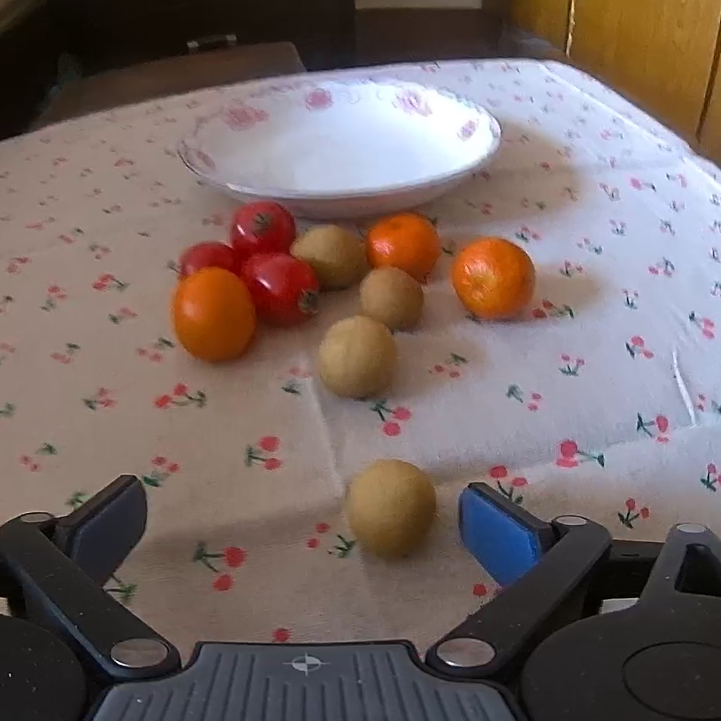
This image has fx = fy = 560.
Suppose a straight sweep across the picture passes the orange fruit at (215, 320) and then the small brown fruit at (358, 353). Does it end on the right or left side?
right

If this image had been mistakenly mirrored left-to-right, on which side of the small brown fruit at (358, 353) would the orange fruit at (215, 320) appear, left or right?
right

